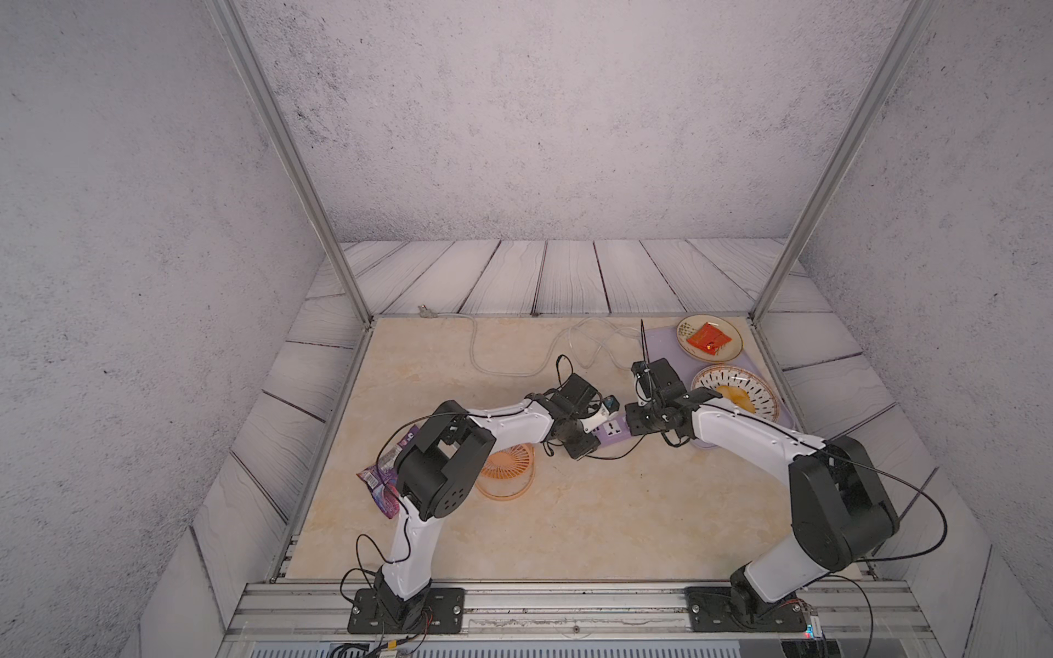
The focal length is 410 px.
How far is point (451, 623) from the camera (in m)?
0.73
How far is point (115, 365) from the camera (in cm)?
53.0
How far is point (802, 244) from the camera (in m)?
1.05
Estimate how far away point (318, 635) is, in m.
0.73
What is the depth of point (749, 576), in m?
0.64
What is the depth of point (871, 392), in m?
0.86
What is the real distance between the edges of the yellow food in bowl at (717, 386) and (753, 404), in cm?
9.4
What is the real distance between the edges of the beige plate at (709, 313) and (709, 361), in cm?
15.7
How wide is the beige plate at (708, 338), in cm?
18.0
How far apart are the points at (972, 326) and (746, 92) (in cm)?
57.1
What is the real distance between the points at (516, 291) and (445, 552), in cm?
69.6
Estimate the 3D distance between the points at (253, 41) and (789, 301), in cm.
133.8
